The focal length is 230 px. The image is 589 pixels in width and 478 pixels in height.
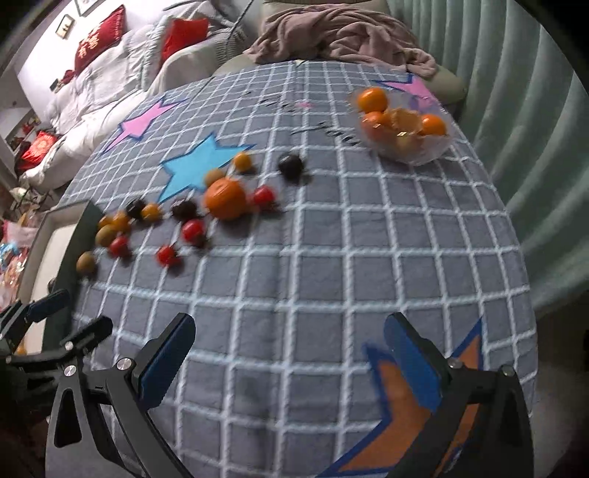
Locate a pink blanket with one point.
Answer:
(342,33)

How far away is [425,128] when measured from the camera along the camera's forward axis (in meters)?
0.17

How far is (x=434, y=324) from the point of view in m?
0.14

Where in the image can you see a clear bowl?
(403, 127)

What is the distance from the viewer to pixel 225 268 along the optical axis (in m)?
0.17

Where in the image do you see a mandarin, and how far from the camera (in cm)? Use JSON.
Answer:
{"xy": [225, 198], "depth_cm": 17.4}

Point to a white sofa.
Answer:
[103, 88]

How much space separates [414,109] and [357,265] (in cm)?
22.7

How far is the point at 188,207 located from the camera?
19.0cm

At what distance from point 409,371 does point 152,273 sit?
20.8cm

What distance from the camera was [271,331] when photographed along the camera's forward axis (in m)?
0.15

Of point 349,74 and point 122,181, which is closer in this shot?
point 122,181

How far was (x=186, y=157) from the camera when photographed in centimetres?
25.8

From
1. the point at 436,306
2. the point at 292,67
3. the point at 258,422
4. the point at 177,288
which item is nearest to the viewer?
the point at 258,422

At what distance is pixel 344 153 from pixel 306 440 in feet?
0.86

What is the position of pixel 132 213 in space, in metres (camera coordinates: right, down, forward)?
(-0.170, -0.041, 0.201)

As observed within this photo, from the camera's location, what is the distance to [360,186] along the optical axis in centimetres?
19.9

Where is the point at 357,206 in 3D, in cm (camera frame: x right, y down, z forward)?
(5.9, -3.9, 18.9)

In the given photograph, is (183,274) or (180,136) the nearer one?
(183,274)

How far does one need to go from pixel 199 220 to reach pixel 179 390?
0.463 feet

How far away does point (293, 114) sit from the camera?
0.896 ft
